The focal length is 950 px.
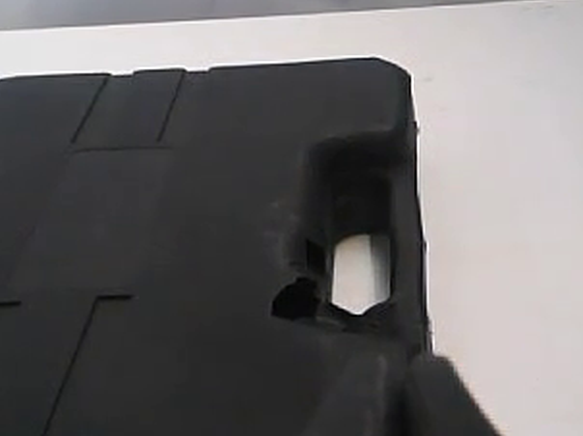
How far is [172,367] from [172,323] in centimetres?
2.2

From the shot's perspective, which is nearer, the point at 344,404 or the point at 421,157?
the point at 344,404

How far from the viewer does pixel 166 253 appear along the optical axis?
35.8 cm

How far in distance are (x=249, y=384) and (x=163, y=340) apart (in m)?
0.038

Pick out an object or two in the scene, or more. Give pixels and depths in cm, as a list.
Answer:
- case (97, 315): 33.1 cm

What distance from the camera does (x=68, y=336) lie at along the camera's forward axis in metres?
0.322

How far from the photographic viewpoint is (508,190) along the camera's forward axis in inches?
18.54

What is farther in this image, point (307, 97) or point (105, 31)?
point (105, 31)

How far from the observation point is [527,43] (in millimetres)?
607

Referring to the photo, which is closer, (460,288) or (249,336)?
(249,336)

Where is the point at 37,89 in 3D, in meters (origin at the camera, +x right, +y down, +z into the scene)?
(-0.124, -0.063, 0.486)

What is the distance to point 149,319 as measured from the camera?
0.326 metres

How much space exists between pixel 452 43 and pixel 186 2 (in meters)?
0.266

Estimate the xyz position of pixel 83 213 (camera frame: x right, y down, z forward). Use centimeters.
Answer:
(-8.1, -0.2, 38.6)

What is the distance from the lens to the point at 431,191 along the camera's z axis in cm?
47.7

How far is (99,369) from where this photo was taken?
1.008ft

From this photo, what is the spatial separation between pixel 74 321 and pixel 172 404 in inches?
2.26

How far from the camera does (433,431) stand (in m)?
0.094
